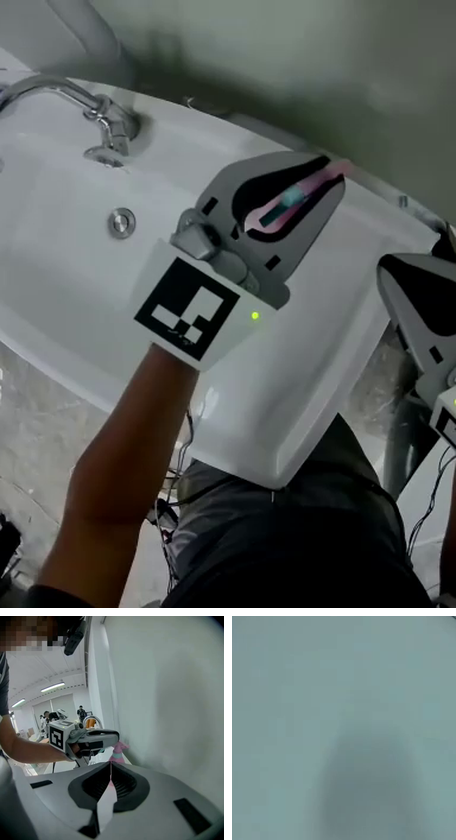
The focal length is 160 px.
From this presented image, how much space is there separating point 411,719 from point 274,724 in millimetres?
341

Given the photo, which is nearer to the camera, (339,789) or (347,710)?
(339,789)

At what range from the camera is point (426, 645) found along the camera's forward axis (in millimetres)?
698

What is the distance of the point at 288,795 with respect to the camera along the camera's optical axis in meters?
0.301

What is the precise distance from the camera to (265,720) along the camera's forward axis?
0.375 meters

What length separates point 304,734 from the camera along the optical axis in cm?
37.0

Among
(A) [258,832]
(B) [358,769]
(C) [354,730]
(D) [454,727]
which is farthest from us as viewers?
(D) [454,727]

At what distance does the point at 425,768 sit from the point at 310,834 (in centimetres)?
31.1

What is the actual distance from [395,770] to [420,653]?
1.776ft

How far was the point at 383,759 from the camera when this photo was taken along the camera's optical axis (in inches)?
14.45

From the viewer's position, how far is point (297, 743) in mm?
357

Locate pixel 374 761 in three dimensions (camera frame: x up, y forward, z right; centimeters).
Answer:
(-7.2, 36.0, 6.5)

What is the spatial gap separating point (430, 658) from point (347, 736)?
54.3 cm

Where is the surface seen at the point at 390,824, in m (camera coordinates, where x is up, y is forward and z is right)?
(-0.199, 0.290, 0.087)

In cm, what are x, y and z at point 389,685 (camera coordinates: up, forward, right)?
(13.2, 49.5, 12.6)

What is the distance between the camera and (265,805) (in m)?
0.286

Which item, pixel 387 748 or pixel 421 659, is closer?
pixel 387 748

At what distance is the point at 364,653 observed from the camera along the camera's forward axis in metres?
0.550

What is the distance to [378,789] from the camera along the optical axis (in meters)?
0.328

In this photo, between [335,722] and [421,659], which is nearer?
[335,722]

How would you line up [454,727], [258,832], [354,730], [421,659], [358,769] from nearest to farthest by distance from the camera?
[258,832] → [358,769] → [354,730] → [454,727] → [421,659]

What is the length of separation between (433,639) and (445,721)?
53.8 cm

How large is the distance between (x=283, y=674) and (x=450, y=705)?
0.527m
